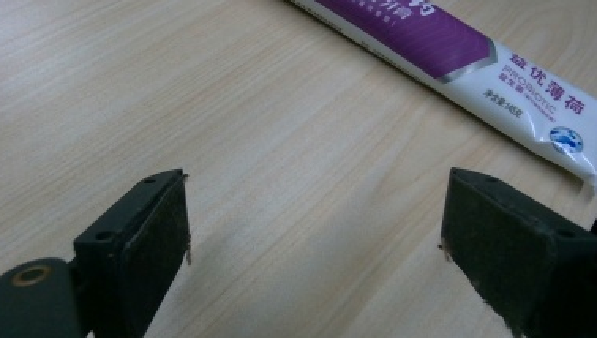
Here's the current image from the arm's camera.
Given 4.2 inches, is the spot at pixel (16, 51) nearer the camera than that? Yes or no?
No.
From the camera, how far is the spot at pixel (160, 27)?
Looks like 6.4 inches.
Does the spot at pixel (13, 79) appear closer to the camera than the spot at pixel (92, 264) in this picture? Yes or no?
No.
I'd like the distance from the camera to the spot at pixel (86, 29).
The camera is 6.2 inches from the spot at pixel (86, 29).
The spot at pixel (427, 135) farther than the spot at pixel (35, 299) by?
About 3.8 inches further away.
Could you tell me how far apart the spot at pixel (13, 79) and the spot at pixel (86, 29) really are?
I get 1.5 inches.
